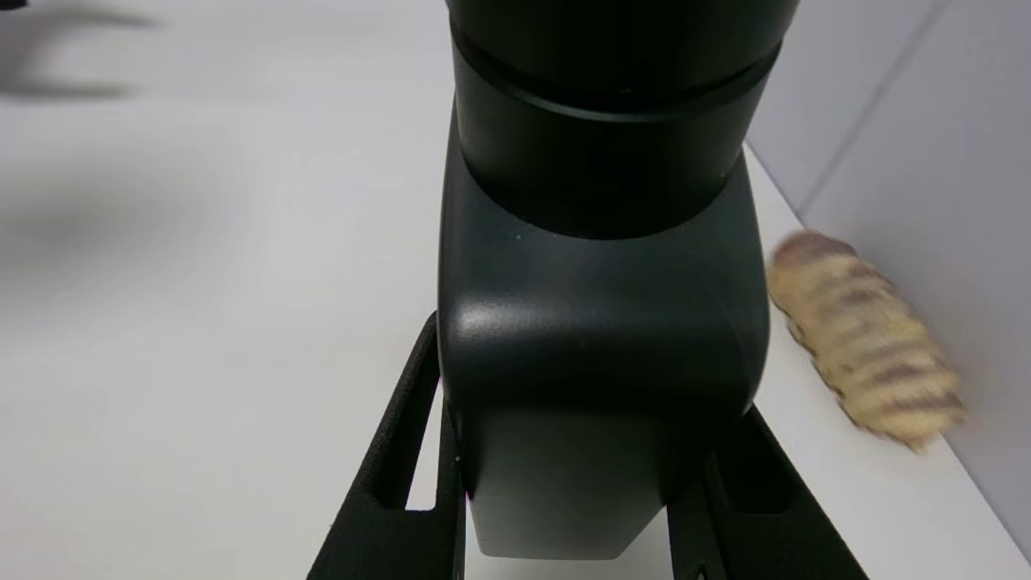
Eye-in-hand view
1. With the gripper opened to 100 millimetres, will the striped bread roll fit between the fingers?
Yep
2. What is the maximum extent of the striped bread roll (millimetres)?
About 162 millimetres
